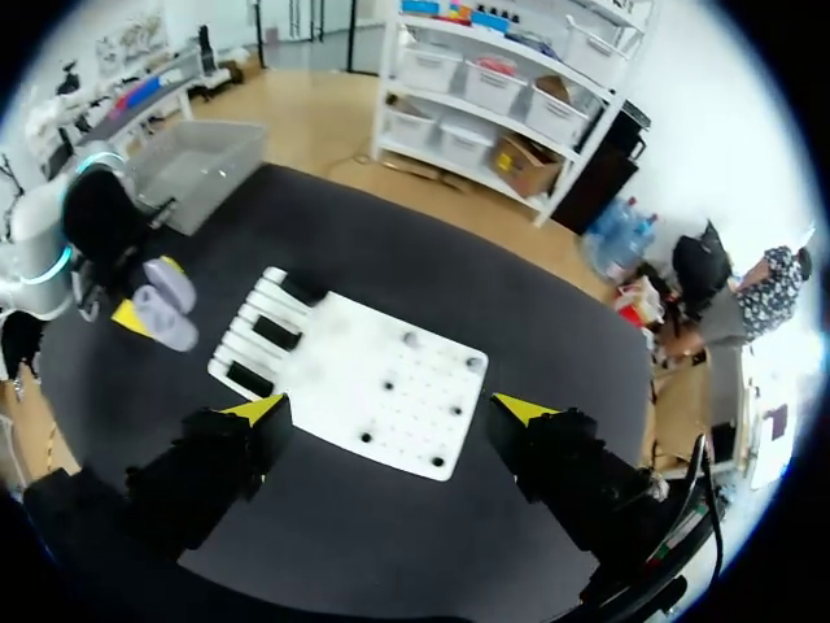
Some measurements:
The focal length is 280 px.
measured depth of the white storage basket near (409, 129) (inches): 53.9
